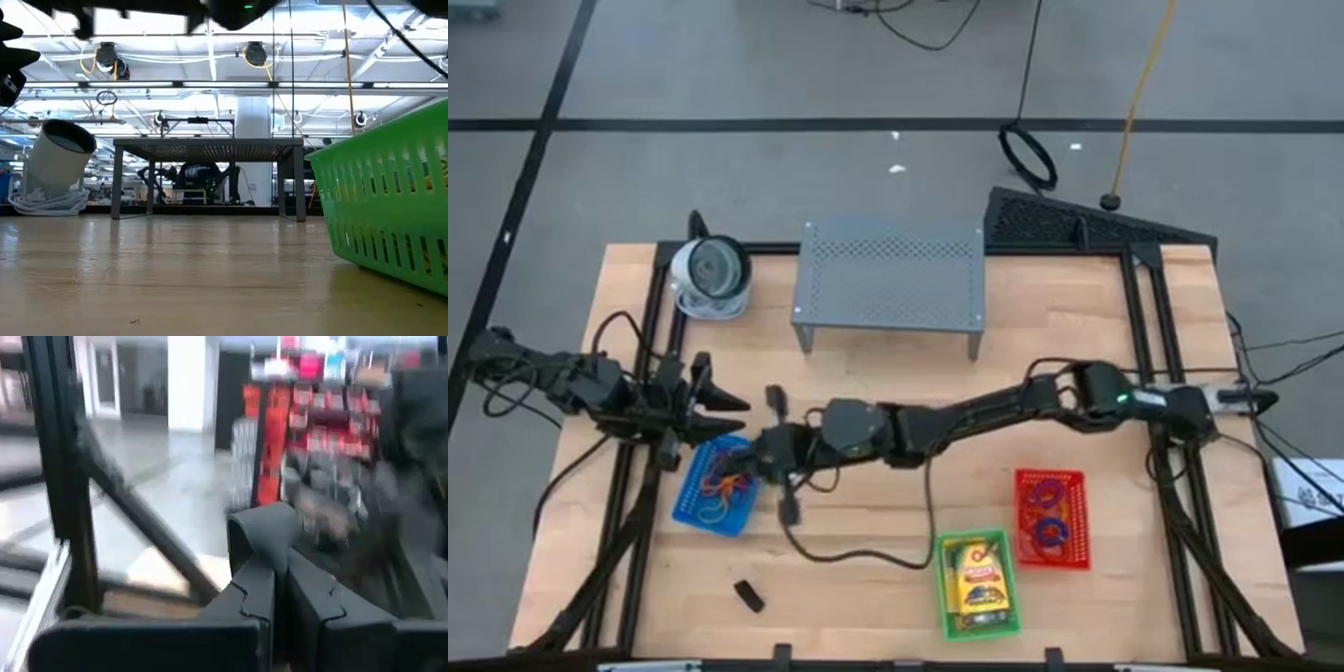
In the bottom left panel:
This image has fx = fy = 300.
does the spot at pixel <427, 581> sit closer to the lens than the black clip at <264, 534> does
nope
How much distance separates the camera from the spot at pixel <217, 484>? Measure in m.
3.175 metres
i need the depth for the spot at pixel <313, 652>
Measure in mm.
62 millimetres
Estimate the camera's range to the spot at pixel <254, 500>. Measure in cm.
236.9 centimetres
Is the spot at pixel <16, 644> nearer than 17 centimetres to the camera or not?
nope
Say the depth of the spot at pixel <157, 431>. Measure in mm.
4613 millimetres
